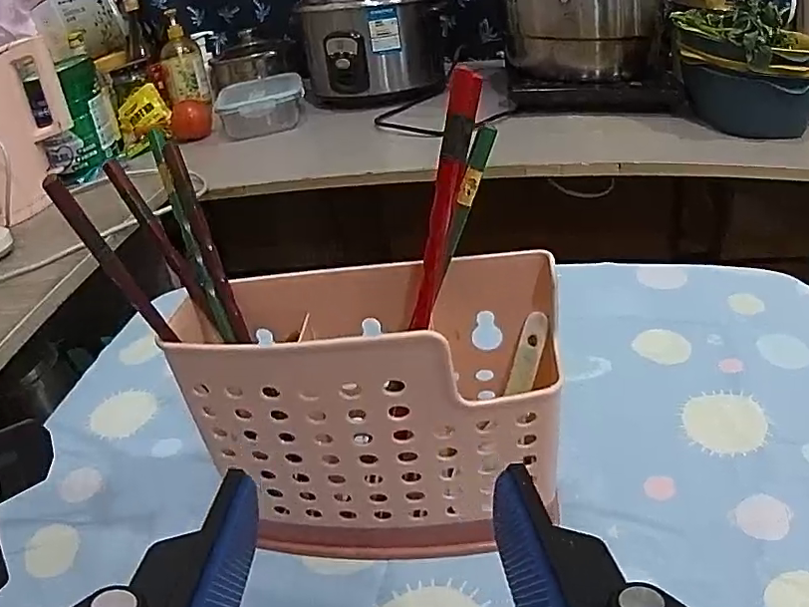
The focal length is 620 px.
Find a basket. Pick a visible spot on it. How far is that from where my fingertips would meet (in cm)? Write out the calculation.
Where the fingertips would meet: at (380, 503), depth ≈ 12.9 cm
Basket: at (374, 444), depth ≈ 28.4 cm
Ahead = object depth - fingertip depth = 28.4 - 12.9 = 15.5 cm
Right of the fingertips ≈ -0.2 cm
Down from the fingertips ≈ 1.5 cm
Total distance = sqrt(ahead^2 + right^2 + down^2) = sqrt(15.5^2 + (-0.2)^2 + 1.5^2) = 15.6 cm
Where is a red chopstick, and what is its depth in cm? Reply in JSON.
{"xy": [462, 84], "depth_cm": 24.3}
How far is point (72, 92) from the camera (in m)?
0.823
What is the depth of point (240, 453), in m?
0.307
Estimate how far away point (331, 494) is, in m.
0.310
